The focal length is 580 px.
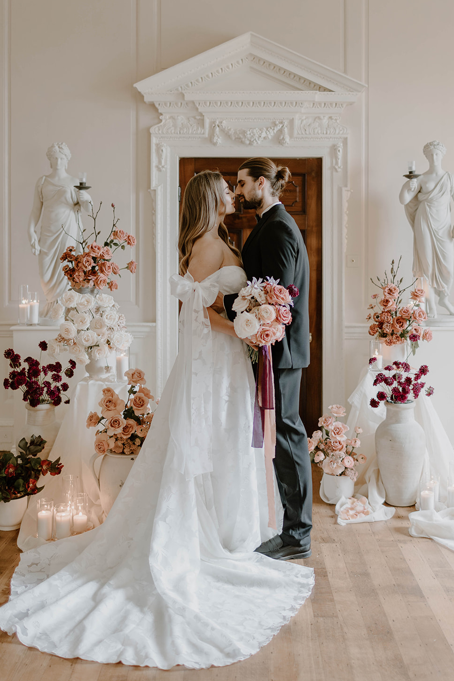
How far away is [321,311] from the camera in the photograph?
4927 mm

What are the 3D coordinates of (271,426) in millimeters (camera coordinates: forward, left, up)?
(2686, -207, -395)

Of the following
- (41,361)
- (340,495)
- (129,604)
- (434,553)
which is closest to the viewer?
(129,604)

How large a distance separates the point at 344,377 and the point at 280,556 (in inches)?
89.3

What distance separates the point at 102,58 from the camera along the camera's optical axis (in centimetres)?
488

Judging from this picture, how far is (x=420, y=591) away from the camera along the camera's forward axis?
2618mm

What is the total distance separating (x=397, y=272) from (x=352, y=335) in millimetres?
656

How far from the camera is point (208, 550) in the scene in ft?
8.67

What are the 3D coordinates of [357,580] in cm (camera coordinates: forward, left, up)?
(272, -61, -112)

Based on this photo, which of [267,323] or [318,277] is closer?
[267,323]

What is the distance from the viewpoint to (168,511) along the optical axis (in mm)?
2511

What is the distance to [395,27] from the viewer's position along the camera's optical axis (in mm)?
4829

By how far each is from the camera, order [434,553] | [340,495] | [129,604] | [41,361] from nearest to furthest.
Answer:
[129,604], [434,553], [340,495], [41,361]

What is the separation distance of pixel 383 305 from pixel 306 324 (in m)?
0.99

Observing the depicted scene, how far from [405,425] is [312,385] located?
140 centimetres

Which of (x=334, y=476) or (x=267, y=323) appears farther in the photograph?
(x=334, y=476)

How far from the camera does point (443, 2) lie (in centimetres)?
481

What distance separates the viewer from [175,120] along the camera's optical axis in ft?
15.8

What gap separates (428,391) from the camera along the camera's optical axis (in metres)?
3.83

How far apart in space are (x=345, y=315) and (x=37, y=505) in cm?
291

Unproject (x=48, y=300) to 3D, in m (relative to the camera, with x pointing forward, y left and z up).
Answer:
(4.55, 1.39, 0.31)

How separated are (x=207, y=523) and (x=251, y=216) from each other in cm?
287

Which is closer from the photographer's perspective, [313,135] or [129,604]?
[129,604]
